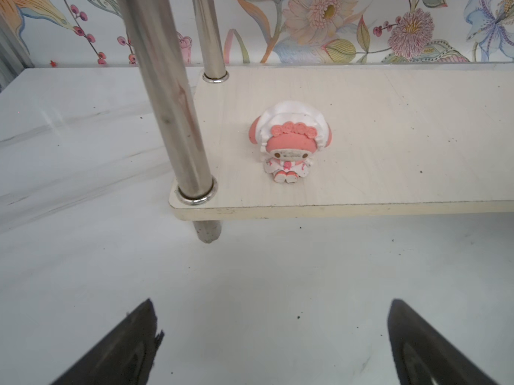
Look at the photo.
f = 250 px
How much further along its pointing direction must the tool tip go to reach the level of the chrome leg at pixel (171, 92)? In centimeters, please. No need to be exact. 7 cm
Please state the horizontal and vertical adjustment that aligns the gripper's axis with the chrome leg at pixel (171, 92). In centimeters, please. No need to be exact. left 5 cm; up 6 cm
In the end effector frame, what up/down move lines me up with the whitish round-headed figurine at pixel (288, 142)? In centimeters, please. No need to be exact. up 3 cm
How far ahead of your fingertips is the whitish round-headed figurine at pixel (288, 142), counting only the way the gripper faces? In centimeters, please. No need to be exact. 10 cm
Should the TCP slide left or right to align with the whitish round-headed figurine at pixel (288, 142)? right
